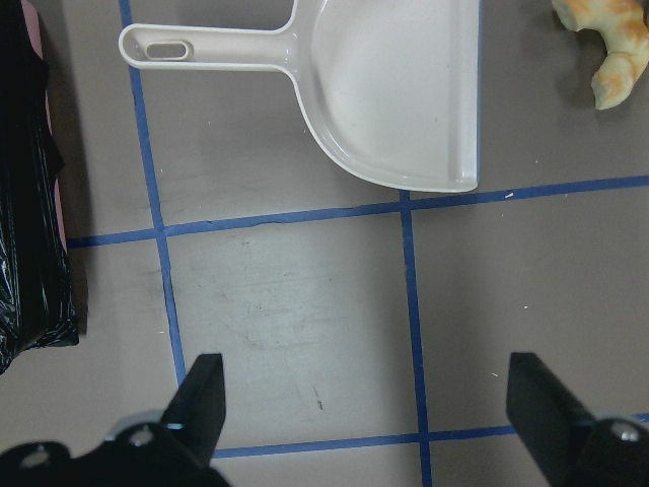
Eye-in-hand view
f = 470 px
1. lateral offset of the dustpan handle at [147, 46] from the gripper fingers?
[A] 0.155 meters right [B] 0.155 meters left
[B]
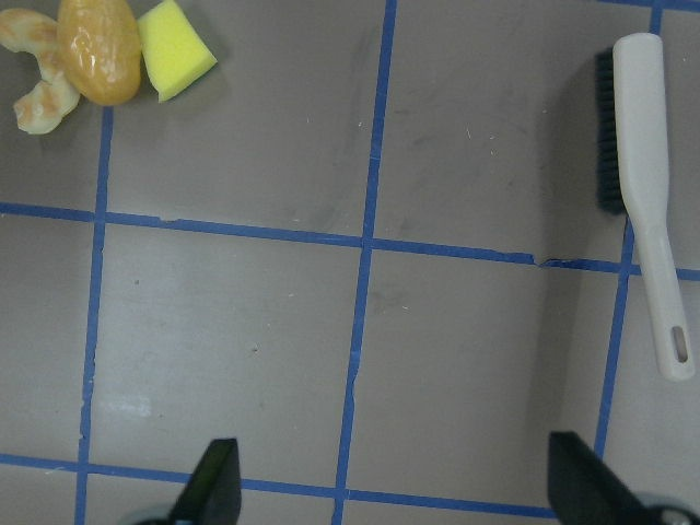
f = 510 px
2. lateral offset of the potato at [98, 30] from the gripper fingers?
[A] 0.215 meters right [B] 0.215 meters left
[B]
